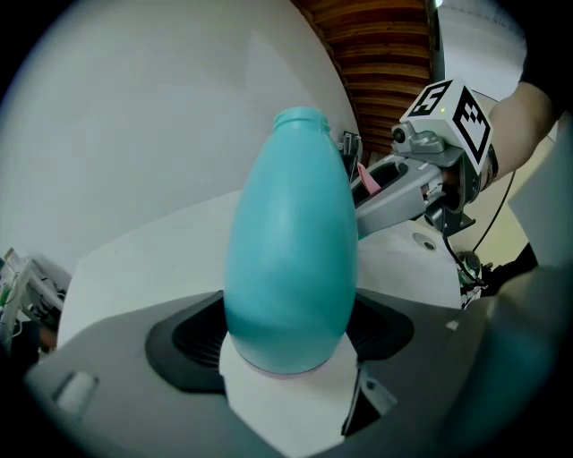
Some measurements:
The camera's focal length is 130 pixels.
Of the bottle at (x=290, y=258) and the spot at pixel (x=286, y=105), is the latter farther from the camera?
yes
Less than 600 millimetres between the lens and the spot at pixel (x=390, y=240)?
yes
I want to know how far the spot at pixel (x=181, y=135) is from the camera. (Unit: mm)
629
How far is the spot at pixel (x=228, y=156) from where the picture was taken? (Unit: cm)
92.8
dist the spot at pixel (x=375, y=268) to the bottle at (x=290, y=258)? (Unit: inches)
7.7
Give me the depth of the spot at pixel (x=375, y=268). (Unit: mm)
181
